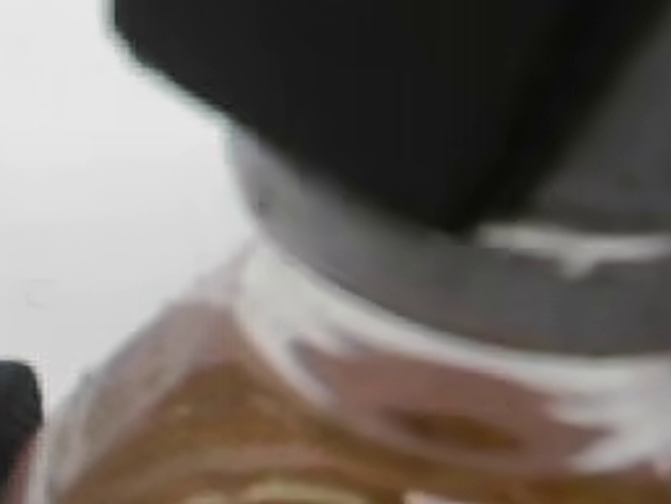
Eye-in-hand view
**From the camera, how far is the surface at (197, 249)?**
roughly 41.3 cm

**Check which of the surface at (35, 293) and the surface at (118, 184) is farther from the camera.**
the surface at (118, 184)

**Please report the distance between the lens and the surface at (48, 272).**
roughly 39.5 cm

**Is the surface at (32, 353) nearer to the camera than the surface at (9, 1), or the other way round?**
the surface at (32, 353)

